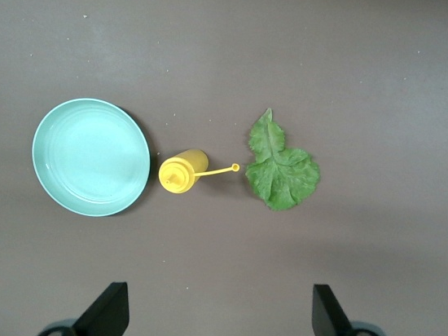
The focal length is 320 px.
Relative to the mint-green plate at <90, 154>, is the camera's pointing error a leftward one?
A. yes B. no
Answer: B
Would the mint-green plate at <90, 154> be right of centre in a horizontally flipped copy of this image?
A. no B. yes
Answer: B
